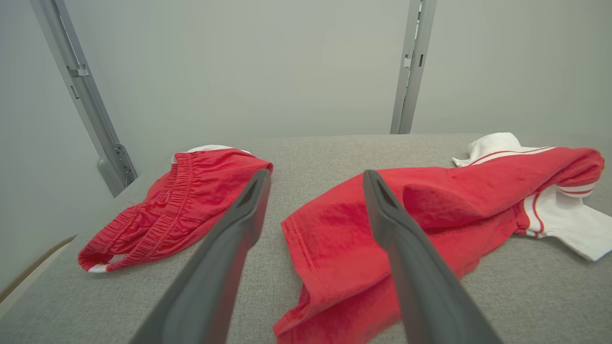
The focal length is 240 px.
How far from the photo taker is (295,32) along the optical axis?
66.2cm

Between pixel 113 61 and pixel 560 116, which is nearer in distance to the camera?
pixel 113 61

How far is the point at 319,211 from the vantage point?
23.4 cm

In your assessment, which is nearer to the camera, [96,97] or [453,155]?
[453,155]

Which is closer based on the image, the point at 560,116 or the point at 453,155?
the point at 453,155

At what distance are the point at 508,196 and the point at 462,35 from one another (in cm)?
65.8

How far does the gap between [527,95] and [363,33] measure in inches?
24.26

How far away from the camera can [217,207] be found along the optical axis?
10.73 inches

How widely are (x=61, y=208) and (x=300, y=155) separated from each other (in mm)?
630

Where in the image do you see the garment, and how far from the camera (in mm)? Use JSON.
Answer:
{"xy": [430, 201], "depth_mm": 219}

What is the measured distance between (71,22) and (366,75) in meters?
0.878

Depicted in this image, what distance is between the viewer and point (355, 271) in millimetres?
175

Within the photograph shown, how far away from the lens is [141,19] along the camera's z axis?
63.0 centimetres

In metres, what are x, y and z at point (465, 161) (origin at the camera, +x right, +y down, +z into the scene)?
(0.257, -0.007, 0.369)

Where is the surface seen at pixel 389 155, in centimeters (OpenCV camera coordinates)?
(14.7, -1.7, 40.7)

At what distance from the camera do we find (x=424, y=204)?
0.721 ft

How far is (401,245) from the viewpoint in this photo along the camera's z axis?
7.2cm

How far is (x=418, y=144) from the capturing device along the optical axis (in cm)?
45.2
